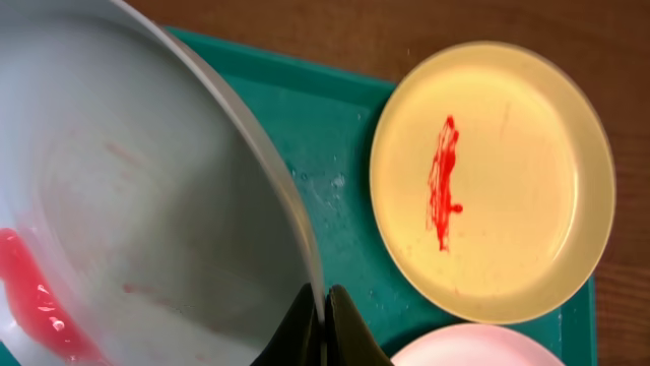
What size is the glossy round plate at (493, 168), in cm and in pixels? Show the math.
Actual size: about 19.2 cm
Edge pixels: (492, 43), (492, 322)
Size in pixels = 322 - 43 = 279 px
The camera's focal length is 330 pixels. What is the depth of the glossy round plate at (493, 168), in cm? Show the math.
Distance = focal length * actual size / size in pixels = 330 * 19.2 / 279 = 22.7 cm
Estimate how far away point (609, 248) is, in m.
0.272
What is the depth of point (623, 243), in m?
0.277
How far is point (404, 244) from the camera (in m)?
0.220
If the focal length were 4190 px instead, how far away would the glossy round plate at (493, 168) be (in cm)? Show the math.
Distance = focal length * actual size / size in pixels = 4190 * 19.2 / 279 = 288.3 cm
